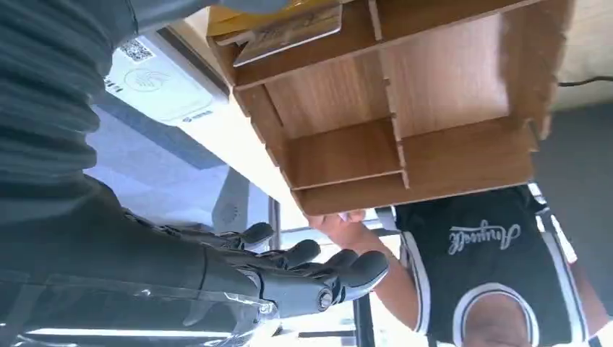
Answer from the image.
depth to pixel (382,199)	11 inches
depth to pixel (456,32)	9 inches
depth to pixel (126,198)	103 inches
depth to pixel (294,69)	8 inches
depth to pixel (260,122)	10 inches
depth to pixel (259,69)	9 inches
